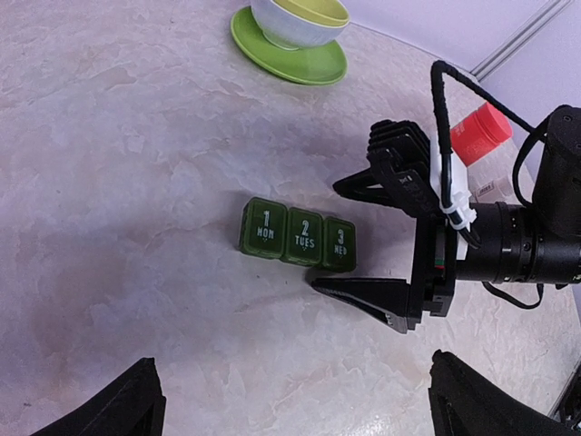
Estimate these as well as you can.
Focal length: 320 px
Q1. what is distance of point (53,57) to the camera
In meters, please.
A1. Approximately 0.217 m.

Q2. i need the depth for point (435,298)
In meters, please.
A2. Approximately 0.179 m.

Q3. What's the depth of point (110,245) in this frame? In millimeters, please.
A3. Approximately 189 mm.

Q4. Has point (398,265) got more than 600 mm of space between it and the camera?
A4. No.

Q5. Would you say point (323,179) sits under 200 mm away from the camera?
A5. No.

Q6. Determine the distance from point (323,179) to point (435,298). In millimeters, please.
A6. Approximately 152 mm.

